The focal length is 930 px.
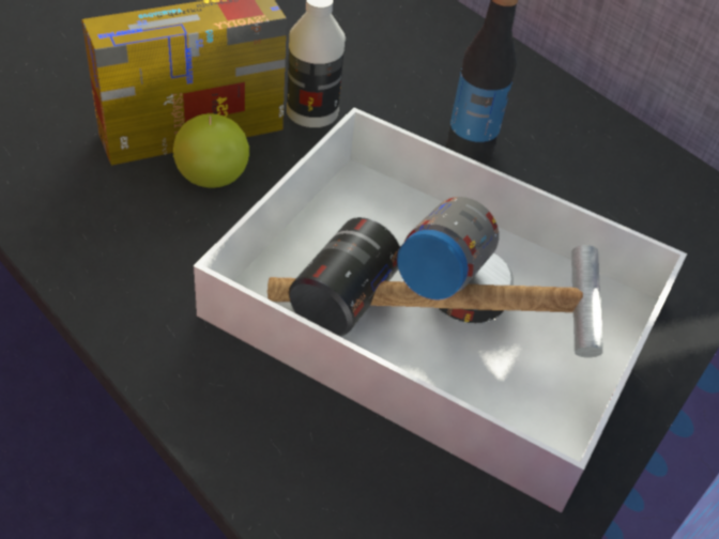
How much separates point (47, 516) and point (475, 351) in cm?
106.7

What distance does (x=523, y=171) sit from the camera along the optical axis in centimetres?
113.6

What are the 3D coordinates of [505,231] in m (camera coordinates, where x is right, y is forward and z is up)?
(0.166, 1.058, 0.043)

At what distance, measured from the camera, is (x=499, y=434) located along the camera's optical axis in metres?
0.802

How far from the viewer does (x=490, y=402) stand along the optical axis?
89.7 cm

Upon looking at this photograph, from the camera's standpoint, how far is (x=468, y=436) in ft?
2.716

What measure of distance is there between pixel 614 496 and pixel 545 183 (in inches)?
16.52

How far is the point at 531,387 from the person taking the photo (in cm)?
91.3

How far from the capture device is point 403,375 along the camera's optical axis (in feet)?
2.692

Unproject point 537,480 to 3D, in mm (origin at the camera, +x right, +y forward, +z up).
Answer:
(156, 815, -186)

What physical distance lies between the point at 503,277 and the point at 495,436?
0.686 ft

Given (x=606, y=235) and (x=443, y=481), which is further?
(x=606, y=235)

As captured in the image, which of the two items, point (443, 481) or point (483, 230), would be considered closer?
point (443, 481)

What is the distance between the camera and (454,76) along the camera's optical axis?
125.5cm

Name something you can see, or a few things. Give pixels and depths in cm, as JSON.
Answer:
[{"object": "bottle", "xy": [315, 66], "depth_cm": 108.9}, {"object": "hammer", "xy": [507, 298], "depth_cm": 90.8}, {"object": "can", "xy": [346, 275], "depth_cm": 89.4}, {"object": "box", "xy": [185, 72], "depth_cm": 102.6}]

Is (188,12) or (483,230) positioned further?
(188,12)

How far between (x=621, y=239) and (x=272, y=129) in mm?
437

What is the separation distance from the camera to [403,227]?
104.8cm
